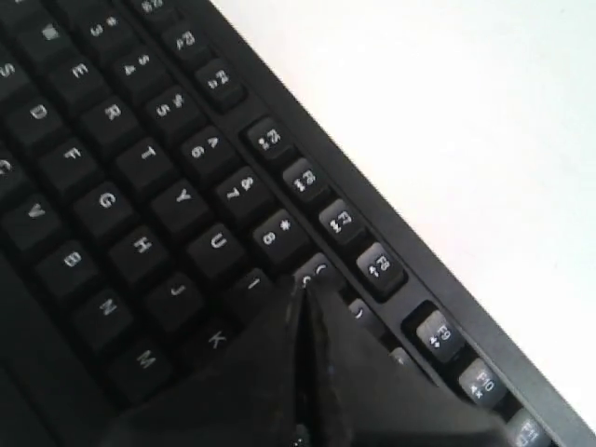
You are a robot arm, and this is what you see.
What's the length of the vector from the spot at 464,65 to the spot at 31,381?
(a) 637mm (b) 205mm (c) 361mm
(b)
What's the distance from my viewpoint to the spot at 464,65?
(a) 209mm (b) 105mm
(a)
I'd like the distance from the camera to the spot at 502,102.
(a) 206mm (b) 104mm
(a)
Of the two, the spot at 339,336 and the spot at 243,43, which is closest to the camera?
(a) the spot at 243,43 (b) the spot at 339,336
(b)
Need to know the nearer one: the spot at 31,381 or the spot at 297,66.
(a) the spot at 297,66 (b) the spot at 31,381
(b)
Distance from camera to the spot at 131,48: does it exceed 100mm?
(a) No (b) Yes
(b)
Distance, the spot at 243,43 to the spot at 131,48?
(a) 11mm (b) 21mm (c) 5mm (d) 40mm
(d)
